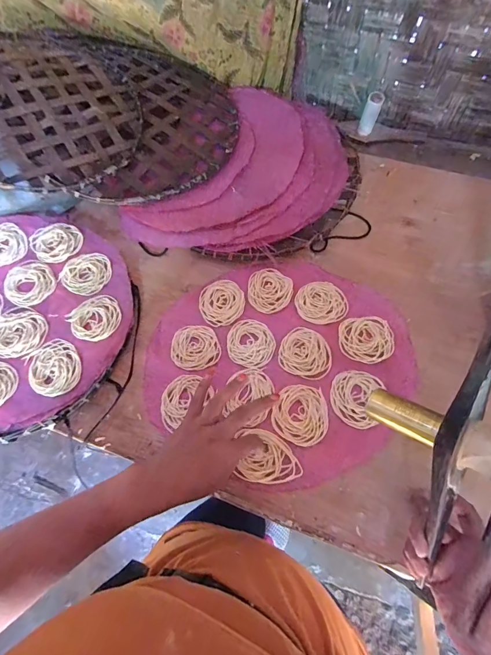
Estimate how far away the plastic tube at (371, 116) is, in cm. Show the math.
Endpoints: (379, 91), (362, 136)
True span ≈ 10.1 cm
Span in pixels = √((379 - 362)² + (136 - 91)²) = 48 px
Focal length ≈ 350 px
Distance = focal length × true span / span in pixels = 350 × 10.1 / 48 = 73.6 cm
